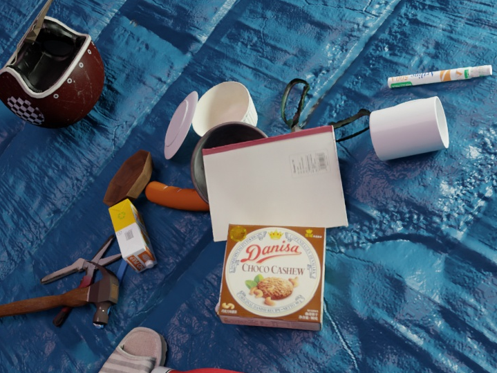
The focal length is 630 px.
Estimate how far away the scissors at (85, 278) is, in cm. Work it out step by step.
Opposite edges: (117, 254), (56, 326)
Physical size across the view ≈ 17.8 cm
Size in pixels = √((117 − 56)² + (326 − 254)²) = 94 px
Depth = focal length × physical size ÷ size in pixels = 630 × 17.8 ÷ 94 = 119.3 cm
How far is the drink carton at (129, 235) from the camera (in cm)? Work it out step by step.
Opposite edges: (119, 202), (143, 271)
Physical size across the view ≈ 12.8 cm
Size in pixels = √((143 − 119)² + (271 − 202)²) = 73 px
Depth = focal length × physical size ÷ size in pixels = 630 × 12.8 ÷ 73 = 110.5 cm
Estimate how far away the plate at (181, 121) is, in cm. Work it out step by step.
Opposite edges: (193, 91), (167, 159)
Physical size across the view ≈ 13.5 cm
Size in pixels = √((193 − 167)² + (159 − 91)²) = 73 px
Depth = focal length × physical size ÷ size in pixels = 630 × 13.5 ÷ 73 = 116.5 cm
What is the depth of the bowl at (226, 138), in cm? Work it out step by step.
Opposite edges: (256, 126), (197, 193)
Physical size across the view ≈ 14.5 cm
Size in pixels = √((256 − 197)² + (193 − 126)²) = 89 px
Depth = focal length × physical size ÷ size in pixels = 630 × 14.5 ÷ 89 = 102.6 cm
